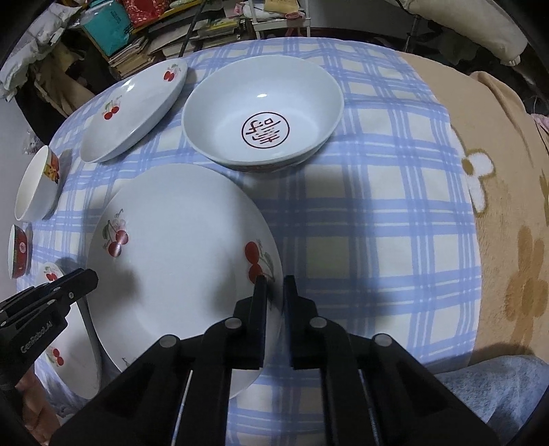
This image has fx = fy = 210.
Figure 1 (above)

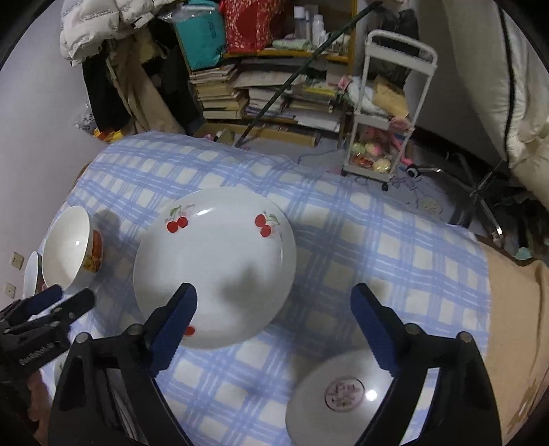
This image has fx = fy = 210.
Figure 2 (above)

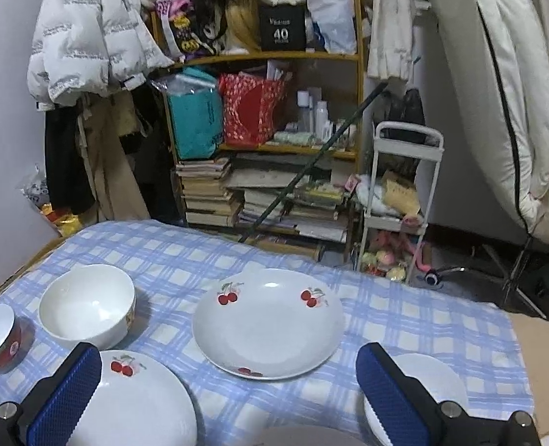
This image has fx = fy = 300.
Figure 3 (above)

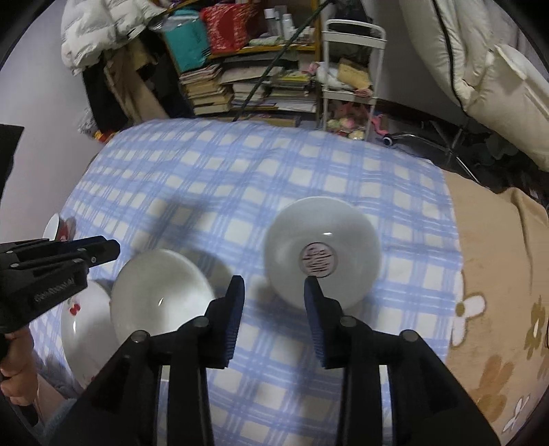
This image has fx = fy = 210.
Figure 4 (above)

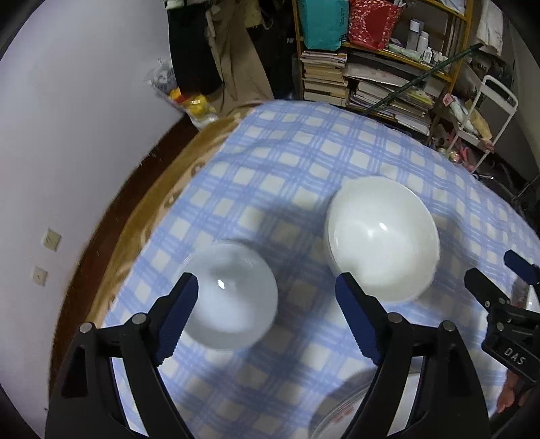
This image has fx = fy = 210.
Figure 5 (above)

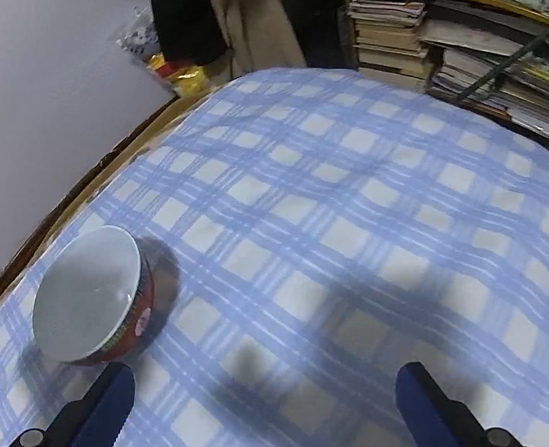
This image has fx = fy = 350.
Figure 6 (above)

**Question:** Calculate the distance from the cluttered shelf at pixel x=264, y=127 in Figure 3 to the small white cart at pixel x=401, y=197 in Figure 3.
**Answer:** 50 cm

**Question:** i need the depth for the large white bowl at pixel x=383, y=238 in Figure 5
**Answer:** 24 cm

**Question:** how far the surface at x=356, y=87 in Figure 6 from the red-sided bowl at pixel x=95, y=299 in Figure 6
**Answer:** 36 cm

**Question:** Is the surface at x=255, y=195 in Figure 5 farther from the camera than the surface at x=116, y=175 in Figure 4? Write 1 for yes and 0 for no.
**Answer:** 0

